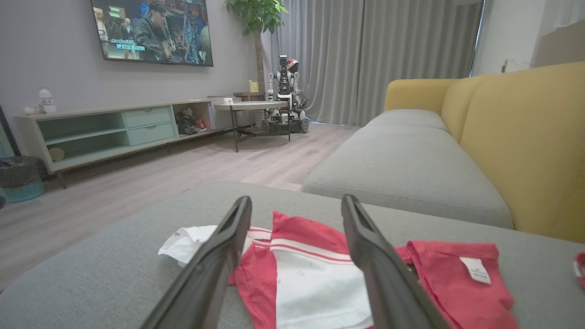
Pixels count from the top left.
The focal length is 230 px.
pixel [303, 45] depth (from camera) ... 3.38 m
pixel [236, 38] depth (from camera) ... 2.86 m
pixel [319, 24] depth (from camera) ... 3.18 m
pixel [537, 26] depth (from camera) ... 1.15 m
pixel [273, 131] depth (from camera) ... 2.78 m
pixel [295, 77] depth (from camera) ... 2.79 m
